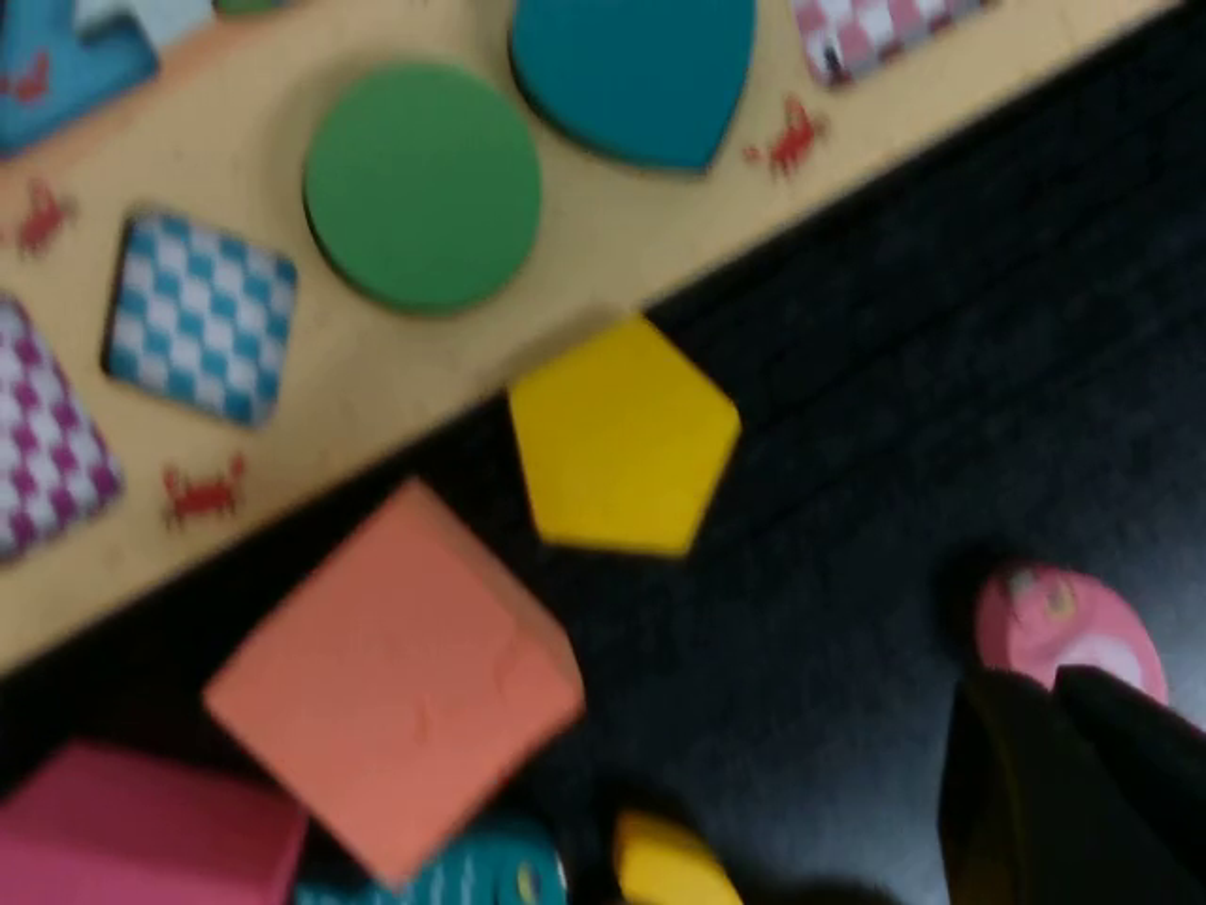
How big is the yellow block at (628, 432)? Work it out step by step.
Physical size ≈ 3.4 cm
Edge pixels: (607, 331), (654, 552)
Size in the image = √((654 - 607)² + (552 - 331)²) = 226 px
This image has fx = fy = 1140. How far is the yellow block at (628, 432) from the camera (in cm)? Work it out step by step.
Depth = focal length · physical size / size in the image = 1140 · 3.4 / 226 = 17.2 cm
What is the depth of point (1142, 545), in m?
0.194
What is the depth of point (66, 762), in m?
0.166
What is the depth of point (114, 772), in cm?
16.8
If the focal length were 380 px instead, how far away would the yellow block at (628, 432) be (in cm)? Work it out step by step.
Depth = focal length · physical size / size in the image = 380 · 3.4 / 226 = 5.7 cm
